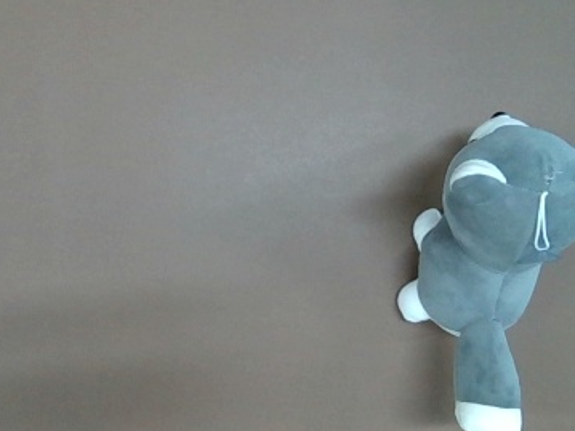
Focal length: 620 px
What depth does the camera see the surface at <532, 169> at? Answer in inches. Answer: about 19.3 in
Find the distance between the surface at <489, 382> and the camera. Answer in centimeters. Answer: about 52.9 cm
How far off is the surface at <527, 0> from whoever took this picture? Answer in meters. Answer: about 0.648 m
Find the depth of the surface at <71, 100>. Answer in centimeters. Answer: about 59.0 cm
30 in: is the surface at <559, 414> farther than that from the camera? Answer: no
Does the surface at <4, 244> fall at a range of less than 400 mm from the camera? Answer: no
